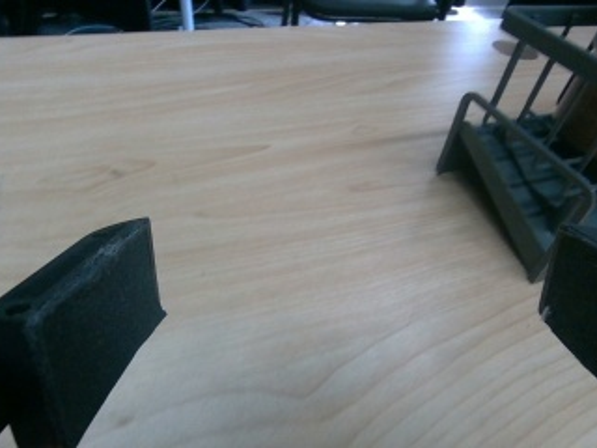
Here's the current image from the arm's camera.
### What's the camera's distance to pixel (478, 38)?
About 44.8 centimetres

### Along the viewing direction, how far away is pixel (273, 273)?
About 19.8 centimetres

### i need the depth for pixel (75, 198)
About 22.2 centimetres

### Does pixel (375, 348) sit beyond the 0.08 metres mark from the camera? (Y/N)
Y

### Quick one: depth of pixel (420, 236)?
About 22.3 centimetres

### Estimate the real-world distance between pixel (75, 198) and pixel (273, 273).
About 11.7 centimetres

